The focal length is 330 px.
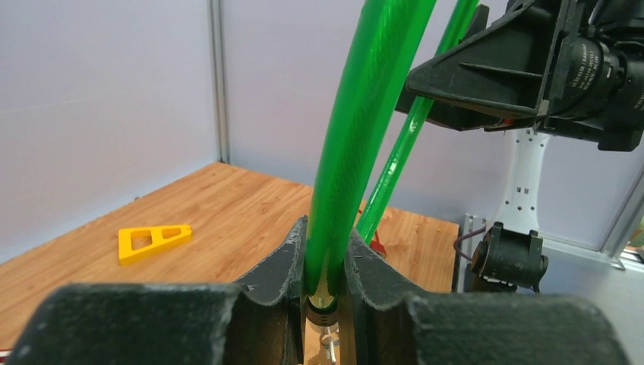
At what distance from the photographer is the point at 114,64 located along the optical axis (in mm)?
662

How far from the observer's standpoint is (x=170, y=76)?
31.27 inches

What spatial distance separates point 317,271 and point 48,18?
0.713 metres

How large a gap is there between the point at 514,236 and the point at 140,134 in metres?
0.777

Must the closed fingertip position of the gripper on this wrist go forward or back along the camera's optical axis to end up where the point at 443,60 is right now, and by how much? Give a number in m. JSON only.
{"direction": "forward", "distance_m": 0.056}

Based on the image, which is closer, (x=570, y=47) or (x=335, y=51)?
(x=570, y=47)

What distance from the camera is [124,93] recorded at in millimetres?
696

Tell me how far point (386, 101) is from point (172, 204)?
2.512 feet

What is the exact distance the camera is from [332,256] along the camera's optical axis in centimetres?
10.2

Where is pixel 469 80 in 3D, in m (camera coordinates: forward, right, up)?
(0.204, 0.088, 0.066)

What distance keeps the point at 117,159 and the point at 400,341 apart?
82.3 centimetres

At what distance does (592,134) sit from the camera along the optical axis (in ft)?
0.858

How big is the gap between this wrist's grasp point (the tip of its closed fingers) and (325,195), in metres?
0.058

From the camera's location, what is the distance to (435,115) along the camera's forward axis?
9.96 inches

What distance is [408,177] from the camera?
0.832m

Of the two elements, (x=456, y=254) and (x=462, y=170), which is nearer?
(x=456, y=254)

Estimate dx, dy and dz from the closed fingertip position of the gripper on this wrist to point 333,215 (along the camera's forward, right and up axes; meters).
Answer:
(-0.055, 0.003, 0.009)

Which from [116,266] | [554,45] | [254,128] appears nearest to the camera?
[554,45]

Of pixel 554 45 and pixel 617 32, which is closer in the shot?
pixel 554 45

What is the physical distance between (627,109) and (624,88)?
1.9 centimetres

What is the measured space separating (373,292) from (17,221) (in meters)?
0.743

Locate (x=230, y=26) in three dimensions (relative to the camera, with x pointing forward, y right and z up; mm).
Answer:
(864, -258, 422)

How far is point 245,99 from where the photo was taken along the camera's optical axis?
0.934 metres

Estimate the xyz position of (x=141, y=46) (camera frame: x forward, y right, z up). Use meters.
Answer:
(0.706, -0.405, 0.301)

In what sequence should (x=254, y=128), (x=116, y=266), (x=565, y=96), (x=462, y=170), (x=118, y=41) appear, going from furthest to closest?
(x=254, y=128)
(x=462, y=170)
(x=118, y=41)
(x=116, y=266)
(x=565, y=96)

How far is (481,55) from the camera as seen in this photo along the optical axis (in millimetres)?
206

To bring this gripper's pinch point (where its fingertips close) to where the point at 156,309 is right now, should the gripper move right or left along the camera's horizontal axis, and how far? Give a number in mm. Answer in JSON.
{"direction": "left", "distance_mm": 16}
